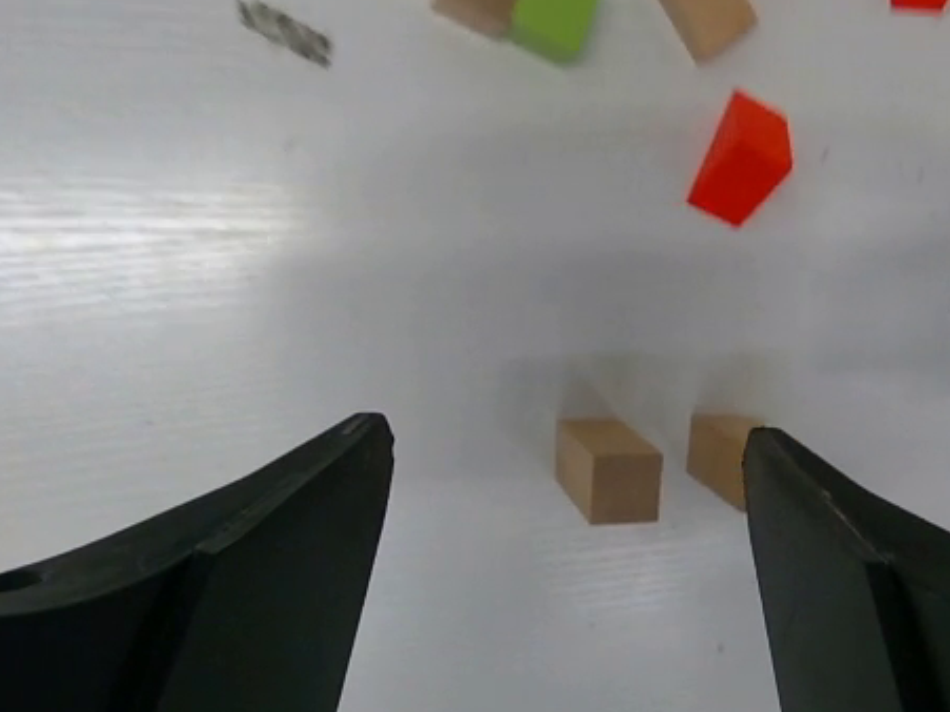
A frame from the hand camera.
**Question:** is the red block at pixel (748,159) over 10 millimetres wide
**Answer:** Yes.

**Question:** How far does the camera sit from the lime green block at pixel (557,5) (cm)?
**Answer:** About 27.0 centimetres from the camera.

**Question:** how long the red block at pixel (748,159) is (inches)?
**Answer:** Around 1.8 inches long.

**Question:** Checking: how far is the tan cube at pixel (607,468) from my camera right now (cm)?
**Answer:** Roughly 27.0 centimetres.

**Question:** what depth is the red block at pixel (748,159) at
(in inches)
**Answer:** Roughly 11.8 inches from the viewpoint.

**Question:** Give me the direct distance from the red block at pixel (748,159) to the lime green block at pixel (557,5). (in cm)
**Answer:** It comes to 8.6 centimetres.

